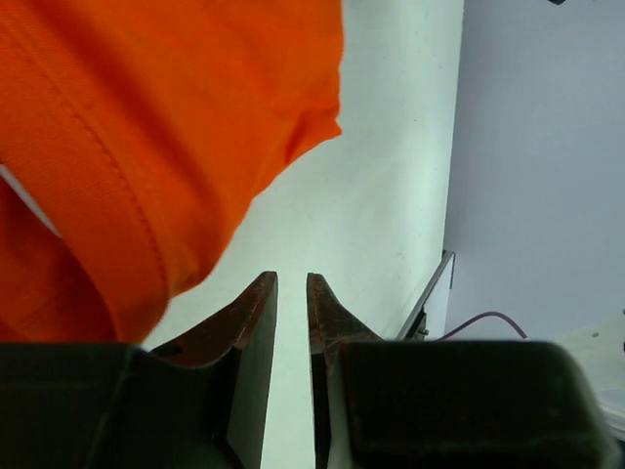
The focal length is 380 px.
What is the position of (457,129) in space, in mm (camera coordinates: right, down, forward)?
(265, -189, 664)

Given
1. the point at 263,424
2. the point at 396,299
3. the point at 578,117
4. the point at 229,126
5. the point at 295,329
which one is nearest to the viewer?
the point at 263,424

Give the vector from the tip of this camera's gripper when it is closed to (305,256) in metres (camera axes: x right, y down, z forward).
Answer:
(0.005, -0.003, 0.138)

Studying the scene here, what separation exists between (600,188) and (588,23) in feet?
0.79

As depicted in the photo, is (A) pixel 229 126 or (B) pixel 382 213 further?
(B) pixel 382 213

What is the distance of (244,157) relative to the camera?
6.52 inches

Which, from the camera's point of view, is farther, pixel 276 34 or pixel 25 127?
pixel 276 34

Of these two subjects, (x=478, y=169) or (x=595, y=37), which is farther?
(x=478, y=169)

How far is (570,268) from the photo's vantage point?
0.68 meters

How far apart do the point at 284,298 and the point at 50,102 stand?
20.2cm

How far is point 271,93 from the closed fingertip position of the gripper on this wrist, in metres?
0.09

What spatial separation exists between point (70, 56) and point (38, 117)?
0.062ft

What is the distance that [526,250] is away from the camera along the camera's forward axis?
704 mm

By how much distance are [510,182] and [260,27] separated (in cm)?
63.0

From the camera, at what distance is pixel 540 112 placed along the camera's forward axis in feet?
1.94

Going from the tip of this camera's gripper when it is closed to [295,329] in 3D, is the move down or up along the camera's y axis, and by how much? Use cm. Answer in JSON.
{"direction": "down", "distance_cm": 5.4}

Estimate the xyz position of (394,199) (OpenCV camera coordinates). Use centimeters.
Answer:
(9.9, -4.3, 43.0)

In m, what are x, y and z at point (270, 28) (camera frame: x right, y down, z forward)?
(-0.015, -0.089, 0.162)

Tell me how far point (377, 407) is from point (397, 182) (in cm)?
41.9

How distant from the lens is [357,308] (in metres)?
0.40

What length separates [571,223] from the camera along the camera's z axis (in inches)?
25.30

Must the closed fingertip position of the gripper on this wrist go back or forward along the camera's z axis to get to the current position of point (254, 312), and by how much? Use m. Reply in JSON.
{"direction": "back", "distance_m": 0.048}

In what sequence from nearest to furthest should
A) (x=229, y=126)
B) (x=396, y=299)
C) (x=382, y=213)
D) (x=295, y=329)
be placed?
(x=229, y=126)
(x=295, y=329)
(x=382, y=213)
(x=396, y=299)

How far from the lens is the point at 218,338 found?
8.3 centimetres

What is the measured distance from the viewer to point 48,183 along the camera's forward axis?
98 millimetres

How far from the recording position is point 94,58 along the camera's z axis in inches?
4.10
